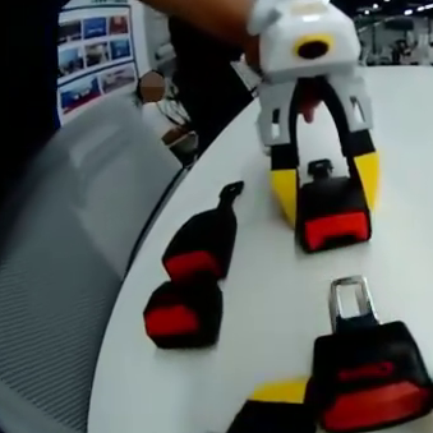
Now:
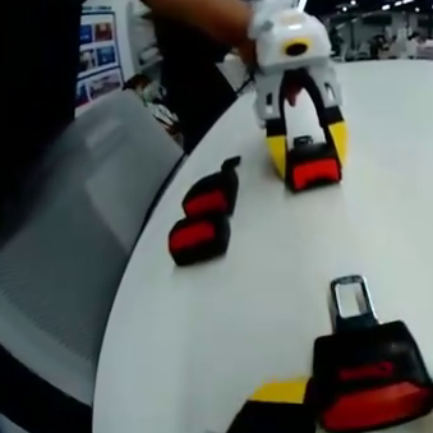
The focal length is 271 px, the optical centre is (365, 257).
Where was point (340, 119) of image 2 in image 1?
[370, 149]
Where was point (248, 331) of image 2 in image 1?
out of view
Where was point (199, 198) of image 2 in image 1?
[184, 256]
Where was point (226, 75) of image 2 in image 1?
[241, 76]
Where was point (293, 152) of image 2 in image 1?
[306, 189]
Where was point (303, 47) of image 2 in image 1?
[322, 48]
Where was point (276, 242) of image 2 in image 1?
[283, 332]
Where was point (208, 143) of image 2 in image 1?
[212, 157]
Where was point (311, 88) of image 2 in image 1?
[332, 103]
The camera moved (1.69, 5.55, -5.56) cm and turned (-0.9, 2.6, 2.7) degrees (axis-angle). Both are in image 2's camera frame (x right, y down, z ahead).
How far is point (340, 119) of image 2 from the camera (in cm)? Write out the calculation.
Match in image 1: (370, 149)
Lens distortion: too large to triangulate
Estimated depth ≈ 26.0 cm
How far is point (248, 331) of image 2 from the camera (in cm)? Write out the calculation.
Match in image 1: out of view, so can't triangulate
Estimated depth ≈ 14.7 cm
